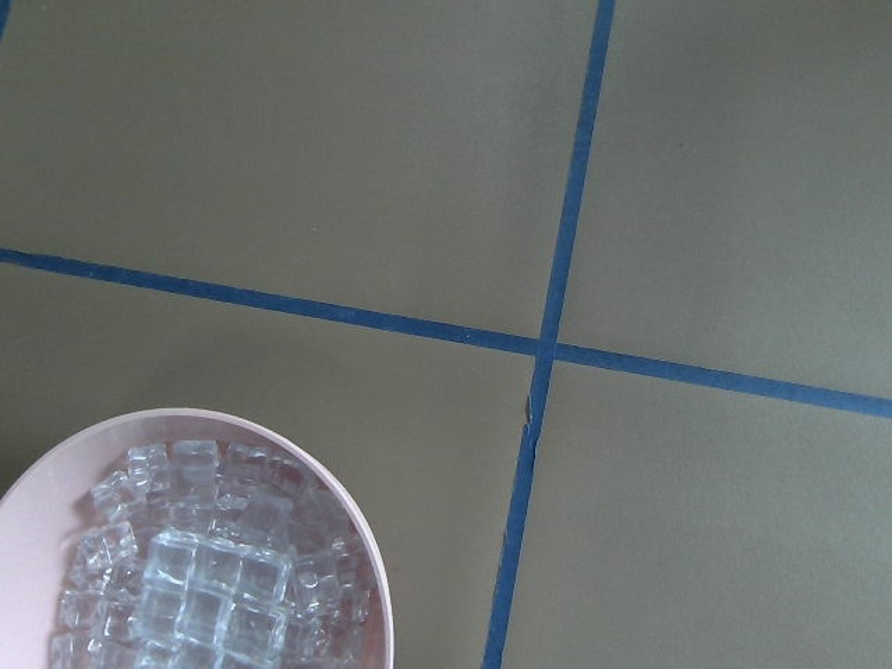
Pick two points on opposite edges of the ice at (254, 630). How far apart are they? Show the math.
Actual span: about 2.8 cm
Edge pixels: (229, 624), (283, 638)
Span in the image = sqrt((283 - 229)^2 + (638 - 624)^2) = 56 px
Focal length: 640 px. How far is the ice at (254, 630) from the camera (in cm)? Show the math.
Distance from the camera = focal length * actual span / span in the image = 640 * 2.8 / 56 = 32.0 cm
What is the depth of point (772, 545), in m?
0.353
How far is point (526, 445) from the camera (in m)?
0.372
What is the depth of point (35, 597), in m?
0.328
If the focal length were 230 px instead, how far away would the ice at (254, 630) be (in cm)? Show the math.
Distance from the camera = focal length * actual span / span in the image = 230 * 2.8 / 56 = 11.5 cm
